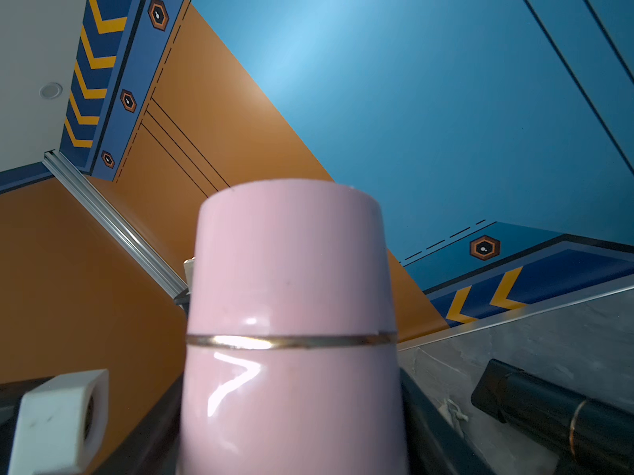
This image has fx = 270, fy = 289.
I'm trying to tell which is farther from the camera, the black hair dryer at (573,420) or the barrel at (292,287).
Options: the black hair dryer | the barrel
the black hair dryer
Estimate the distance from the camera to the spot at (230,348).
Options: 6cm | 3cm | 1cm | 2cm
6cm
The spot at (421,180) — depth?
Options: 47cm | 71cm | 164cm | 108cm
47cm
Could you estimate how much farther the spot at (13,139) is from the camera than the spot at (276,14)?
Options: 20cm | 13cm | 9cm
20cm
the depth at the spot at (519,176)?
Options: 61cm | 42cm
42cm
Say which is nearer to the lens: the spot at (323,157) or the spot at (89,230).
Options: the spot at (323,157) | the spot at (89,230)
the spot at (323,157)
